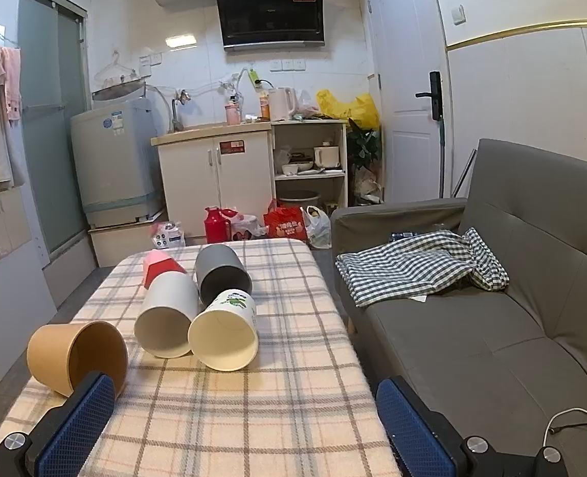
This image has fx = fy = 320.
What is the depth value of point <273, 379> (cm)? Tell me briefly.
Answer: The range from the camera to point <273, 379> is 30 cm.
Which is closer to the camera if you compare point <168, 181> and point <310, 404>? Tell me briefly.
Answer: Weighing point <168, 181> against point <310, 404> for camera distance, the nearer is point <310, 404>.
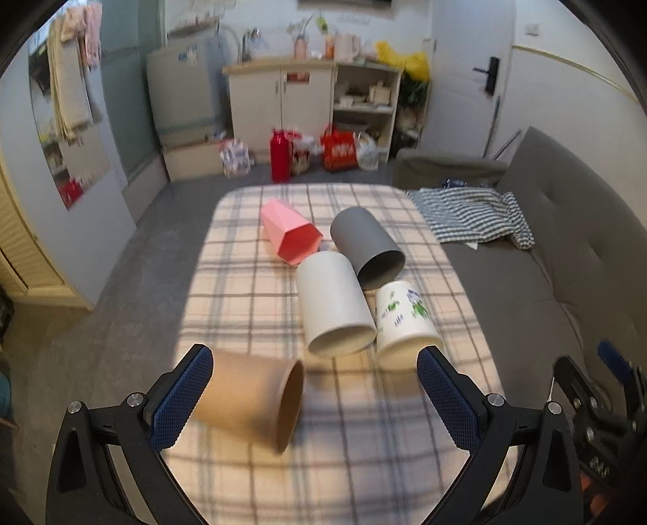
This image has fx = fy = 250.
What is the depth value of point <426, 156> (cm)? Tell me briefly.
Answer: The range from the camera to point <426, 156> is 85 cm.
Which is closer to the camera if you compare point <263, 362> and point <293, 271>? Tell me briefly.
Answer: Weighing point <263, 362> against point <293, 271> for camera distance, the nearer is point <263, 362>.
